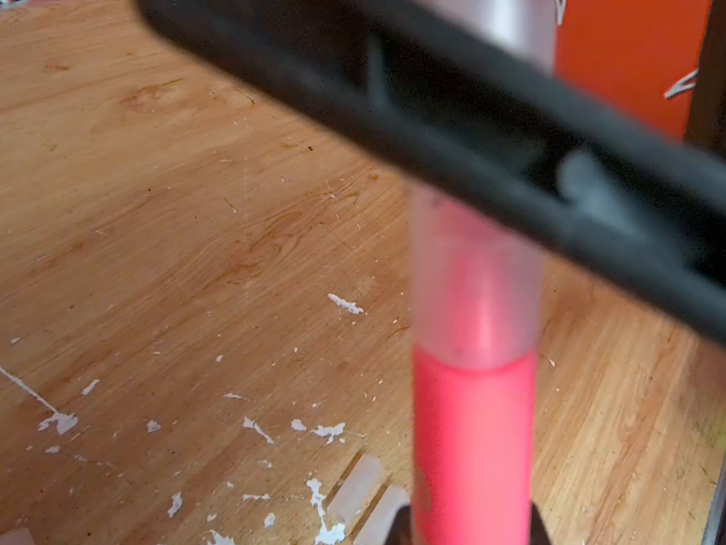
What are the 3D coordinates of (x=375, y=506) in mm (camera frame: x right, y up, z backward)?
(11, -130, -309)

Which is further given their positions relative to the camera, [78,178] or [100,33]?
[100,33]

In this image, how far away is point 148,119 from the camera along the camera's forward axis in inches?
18.25

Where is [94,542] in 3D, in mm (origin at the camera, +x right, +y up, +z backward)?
(-130, -125, -288)

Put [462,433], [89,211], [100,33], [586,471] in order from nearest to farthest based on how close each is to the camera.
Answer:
1. [462,433]
2. [586,471]
3. [89,211]
4. [100,33]

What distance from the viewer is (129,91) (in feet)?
1.58

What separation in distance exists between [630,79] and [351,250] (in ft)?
1.43

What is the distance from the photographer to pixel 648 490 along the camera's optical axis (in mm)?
334

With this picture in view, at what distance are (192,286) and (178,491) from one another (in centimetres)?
12.8

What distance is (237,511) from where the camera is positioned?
0.30 meters

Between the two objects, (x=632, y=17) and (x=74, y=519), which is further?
(x=632, y=17)

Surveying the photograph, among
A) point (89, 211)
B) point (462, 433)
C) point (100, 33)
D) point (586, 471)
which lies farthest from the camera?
point (100, 33)

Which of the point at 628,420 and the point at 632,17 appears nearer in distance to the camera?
the point at 628,420

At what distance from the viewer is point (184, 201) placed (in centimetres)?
41.9

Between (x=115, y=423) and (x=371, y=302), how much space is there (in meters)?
0.17

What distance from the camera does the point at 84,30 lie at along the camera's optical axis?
0.52 meters

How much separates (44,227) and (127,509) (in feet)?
0.64

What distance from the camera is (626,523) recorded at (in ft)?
1.05

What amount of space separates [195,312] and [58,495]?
0.12 m

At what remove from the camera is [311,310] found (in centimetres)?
38.0

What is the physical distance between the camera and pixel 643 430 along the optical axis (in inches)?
14.19

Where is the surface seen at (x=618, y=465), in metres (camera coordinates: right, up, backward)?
(0.187, -0.131, -0.342)

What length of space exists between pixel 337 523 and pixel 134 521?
0.342 ft
